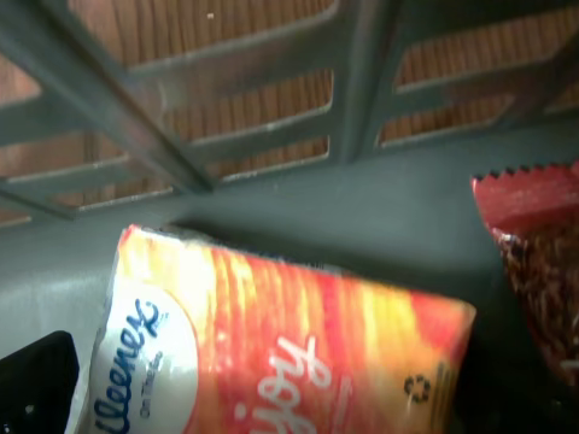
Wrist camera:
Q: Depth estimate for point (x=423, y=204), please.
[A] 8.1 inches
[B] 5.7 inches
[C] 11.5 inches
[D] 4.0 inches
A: D
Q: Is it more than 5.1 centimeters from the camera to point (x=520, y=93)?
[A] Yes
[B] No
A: A
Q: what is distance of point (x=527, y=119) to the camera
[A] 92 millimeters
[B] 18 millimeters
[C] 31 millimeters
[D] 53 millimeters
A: A
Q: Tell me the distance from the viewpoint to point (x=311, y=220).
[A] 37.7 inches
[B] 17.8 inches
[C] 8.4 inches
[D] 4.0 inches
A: D
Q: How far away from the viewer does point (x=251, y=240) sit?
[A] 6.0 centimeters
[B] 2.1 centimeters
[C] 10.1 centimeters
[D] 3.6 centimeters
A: C
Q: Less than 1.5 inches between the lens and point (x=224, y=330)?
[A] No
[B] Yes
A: A
